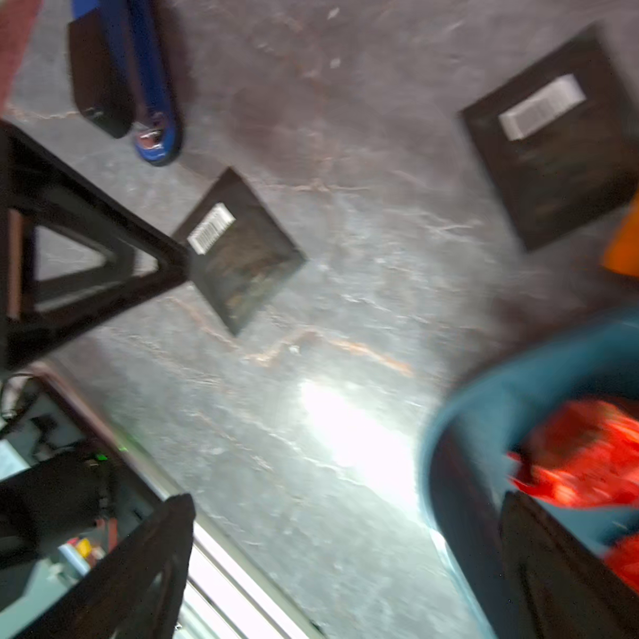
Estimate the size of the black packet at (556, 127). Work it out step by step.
Physical size ≈ 9.0 cm
Opposite edges: (526, 69), (602, 215)
Size in pixels = √((602 − 526)² + (215 − 69)²) = 165 px
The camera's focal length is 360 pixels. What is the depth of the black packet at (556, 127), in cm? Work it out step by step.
Distance = focal length × physical size / size in pixels = 360 × 9.0 / 165 = 19.6 cm
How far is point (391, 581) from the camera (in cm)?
25.2
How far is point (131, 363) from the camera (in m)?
0.30
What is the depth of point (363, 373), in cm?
24.8
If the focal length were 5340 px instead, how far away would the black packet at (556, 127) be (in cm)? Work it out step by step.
Distance = focal length × physical size / size in pixels = 5340 × 9.0 / 165 = 291.3 cm
